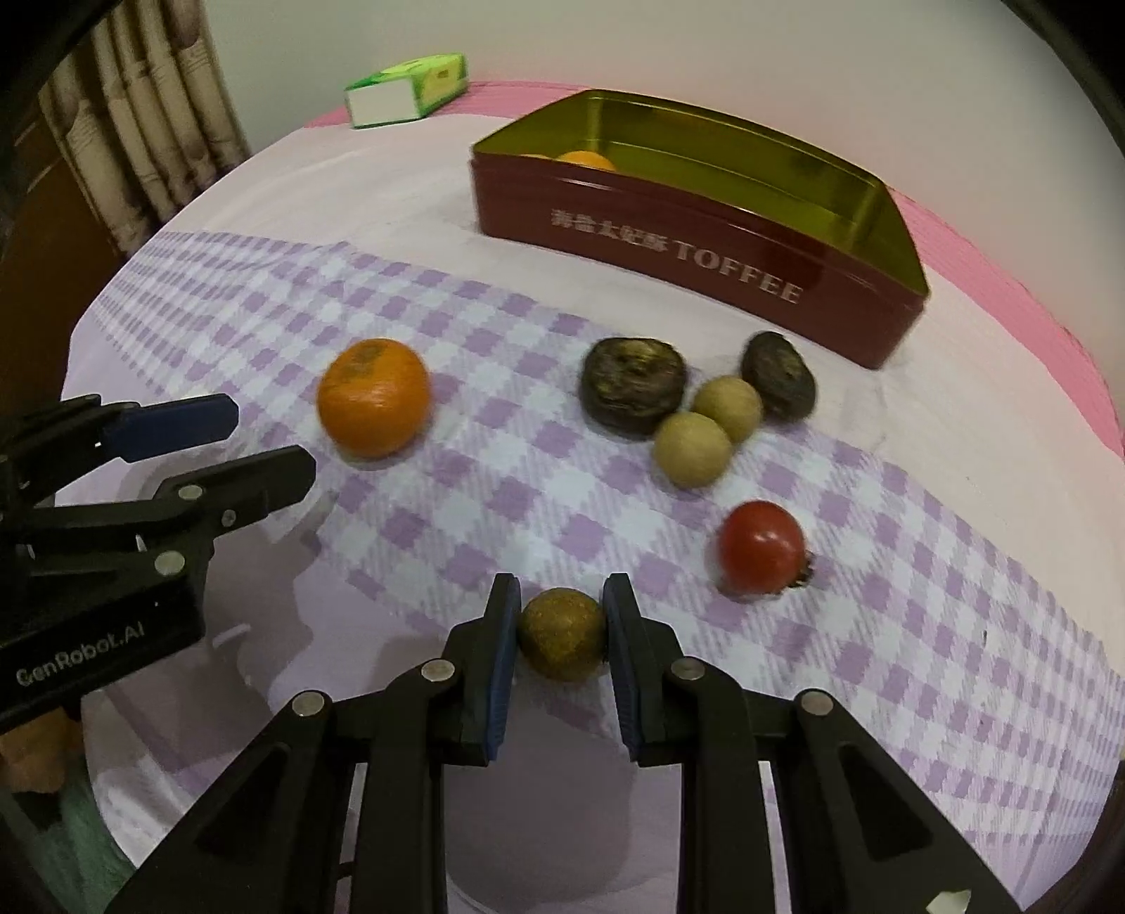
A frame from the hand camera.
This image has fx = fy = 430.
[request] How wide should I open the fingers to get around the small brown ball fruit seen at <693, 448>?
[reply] 0.9 inches
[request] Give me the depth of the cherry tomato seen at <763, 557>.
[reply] 4.4 inches
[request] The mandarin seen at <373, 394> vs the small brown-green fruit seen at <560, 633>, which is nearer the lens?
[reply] The small brown-green fruit
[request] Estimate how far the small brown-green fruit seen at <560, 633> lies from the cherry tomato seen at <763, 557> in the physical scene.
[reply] 2.4 inches
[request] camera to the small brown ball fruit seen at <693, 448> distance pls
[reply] 5.0 inches
